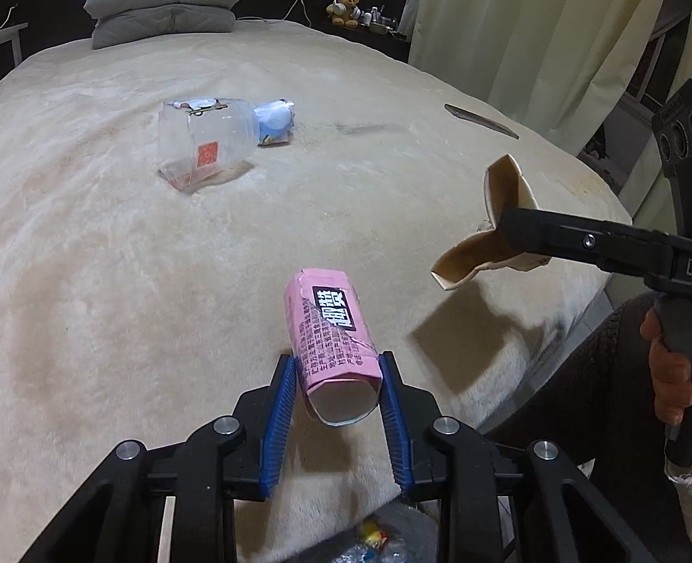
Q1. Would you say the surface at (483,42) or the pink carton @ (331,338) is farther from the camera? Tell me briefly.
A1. That's the surface at (483,42).

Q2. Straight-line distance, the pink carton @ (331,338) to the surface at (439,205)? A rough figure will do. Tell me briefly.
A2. approx 22 cm

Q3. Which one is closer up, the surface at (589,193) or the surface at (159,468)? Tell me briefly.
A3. It's the surface at (159,468).

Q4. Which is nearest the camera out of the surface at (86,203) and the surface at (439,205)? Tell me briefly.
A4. The surface at (86,203) is in front.

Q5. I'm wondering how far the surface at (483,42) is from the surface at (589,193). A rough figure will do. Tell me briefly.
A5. Looks like 132 cm.

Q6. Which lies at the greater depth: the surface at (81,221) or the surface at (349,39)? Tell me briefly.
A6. The surface at (349,39), it's more distant.

